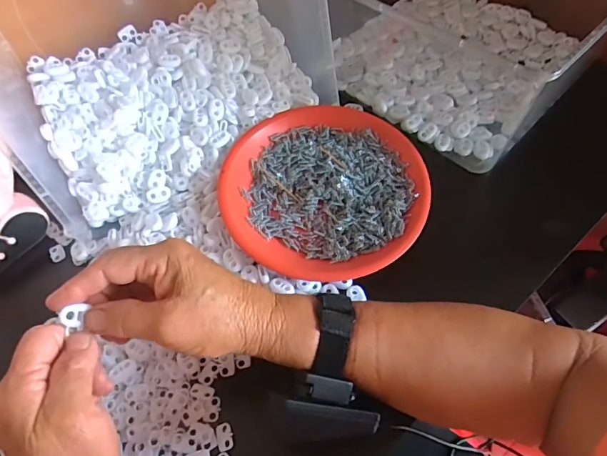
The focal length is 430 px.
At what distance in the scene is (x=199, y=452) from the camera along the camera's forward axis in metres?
0.318

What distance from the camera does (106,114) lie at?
42.7 centimetres

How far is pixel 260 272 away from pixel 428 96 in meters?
0.279

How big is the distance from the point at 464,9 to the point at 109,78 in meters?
0.436

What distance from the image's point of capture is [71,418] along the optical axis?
0.232m

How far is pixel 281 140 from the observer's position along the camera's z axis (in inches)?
17.60

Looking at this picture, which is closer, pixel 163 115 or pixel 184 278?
pixel 184 278

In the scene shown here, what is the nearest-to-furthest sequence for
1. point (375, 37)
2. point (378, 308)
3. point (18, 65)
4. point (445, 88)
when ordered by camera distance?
1. point (378, 308)
2. point (18, 65)
3. point (445, 88)
4. point (375, 37)

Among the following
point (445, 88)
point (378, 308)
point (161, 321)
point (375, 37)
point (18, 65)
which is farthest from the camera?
point (375, 37)

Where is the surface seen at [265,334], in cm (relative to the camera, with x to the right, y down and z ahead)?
(-2.5, 6.8, 27.6)

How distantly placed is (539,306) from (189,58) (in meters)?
0.480

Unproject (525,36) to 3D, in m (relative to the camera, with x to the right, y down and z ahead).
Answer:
(0.270, -0.232, 0.523)

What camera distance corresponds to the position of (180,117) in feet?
1.449

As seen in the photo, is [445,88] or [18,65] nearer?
[18,65]

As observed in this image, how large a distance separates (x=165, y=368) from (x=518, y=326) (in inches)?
10.41

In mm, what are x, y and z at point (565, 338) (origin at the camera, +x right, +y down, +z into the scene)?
(168, 71, 276)

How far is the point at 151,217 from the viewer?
407 mm

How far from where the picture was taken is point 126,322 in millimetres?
262

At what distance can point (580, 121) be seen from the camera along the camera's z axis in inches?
24.12

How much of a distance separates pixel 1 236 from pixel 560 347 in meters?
0.461

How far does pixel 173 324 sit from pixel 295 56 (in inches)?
12.95

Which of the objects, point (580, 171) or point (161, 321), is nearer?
point (161, 321)

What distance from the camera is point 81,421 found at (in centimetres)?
23.4
